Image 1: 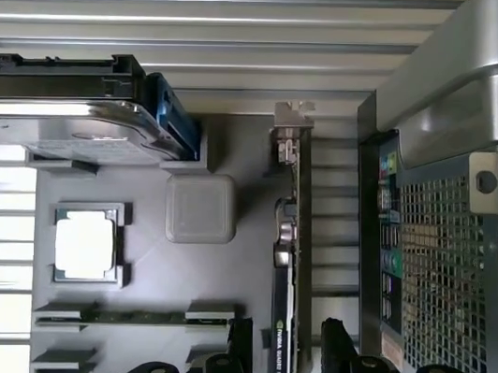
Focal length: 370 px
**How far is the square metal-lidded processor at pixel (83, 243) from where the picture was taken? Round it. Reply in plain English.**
Its depth is about 28 cm.

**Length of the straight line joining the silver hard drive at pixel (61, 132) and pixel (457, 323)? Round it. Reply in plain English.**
approx 21 cm

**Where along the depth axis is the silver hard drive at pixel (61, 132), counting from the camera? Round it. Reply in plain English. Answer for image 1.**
Somewhere near 18 cm.

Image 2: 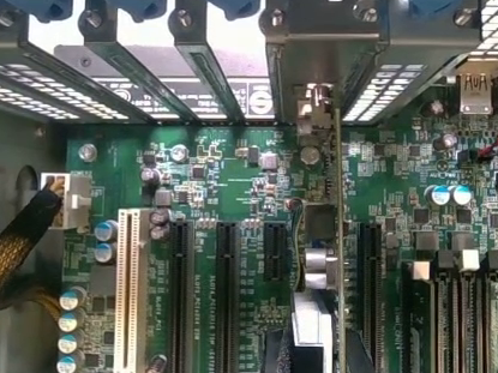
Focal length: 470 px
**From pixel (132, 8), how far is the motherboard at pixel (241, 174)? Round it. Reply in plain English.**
~12 cm

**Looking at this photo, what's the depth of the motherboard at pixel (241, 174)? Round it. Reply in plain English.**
Around 21 cm.

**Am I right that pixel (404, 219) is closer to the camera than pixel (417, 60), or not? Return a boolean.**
false

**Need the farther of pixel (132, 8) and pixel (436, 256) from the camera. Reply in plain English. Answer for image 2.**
Pixel (436, 256) sits farther back.

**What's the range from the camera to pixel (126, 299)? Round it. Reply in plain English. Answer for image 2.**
Pixel (126, 299) sits about 20 cm away.

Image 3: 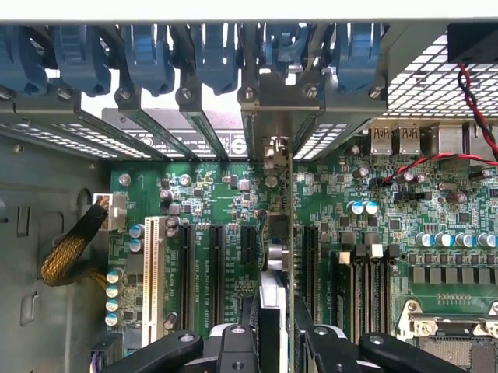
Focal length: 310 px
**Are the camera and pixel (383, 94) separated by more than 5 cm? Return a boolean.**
true

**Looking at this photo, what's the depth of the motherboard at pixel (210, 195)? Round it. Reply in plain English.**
21 cm or so.

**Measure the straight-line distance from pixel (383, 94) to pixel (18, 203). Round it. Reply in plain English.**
About 16 cm apart.

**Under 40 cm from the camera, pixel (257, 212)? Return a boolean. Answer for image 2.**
true

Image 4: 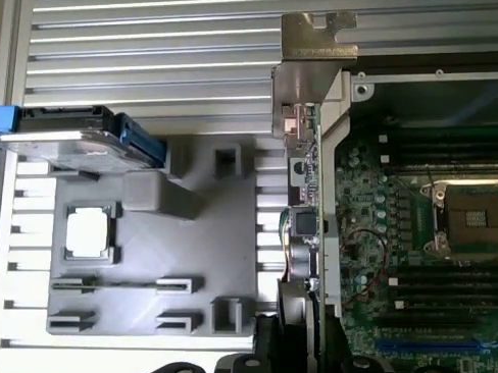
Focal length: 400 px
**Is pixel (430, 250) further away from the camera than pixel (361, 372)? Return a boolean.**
true

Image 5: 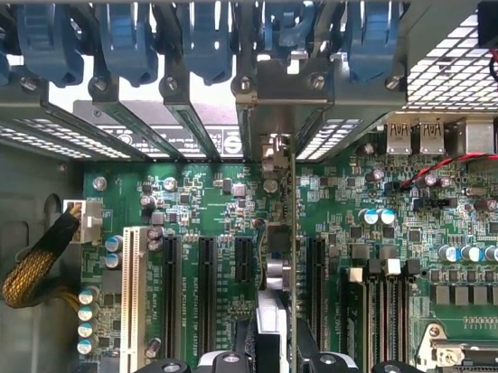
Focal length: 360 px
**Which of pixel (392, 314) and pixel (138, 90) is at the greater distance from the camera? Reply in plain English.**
That's pixel (392, 314).

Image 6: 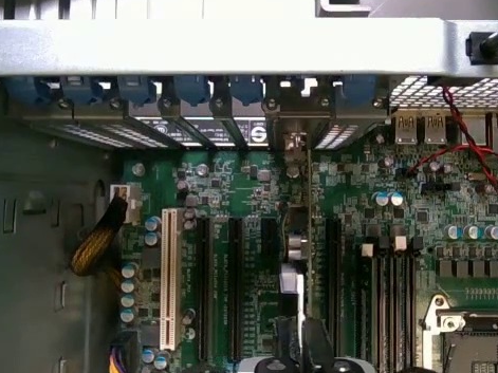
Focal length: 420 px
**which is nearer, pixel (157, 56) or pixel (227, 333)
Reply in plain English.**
Should be pixel (157, 56).

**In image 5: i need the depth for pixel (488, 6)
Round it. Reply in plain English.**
The camera is 8 cm from pixel (488, 6).

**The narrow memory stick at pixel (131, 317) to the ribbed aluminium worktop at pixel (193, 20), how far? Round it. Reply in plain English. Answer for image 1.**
24 cm or so.

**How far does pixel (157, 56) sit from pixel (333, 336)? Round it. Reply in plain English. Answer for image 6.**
Close to 21 cm.

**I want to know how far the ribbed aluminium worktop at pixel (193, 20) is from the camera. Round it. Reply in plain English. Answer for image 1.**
It's 31 cm away.

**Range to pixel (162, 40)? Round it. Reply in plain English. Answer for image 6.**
12 cm.

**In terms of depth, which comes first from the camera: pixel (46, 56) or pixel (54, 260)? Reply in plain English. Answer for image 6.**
Pixel (46, 56), it seems.

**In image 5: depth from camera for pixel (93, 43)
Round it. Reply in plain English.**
Its depth is about 10 cm.

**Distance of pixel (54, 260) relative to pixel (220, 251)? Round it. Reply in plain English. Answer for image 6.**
Looks like 10 cm.

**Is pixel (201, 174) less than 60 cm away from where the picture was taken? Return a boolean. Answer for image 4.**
true

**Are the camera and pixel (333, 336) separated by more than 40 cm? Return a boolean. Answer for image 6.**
false

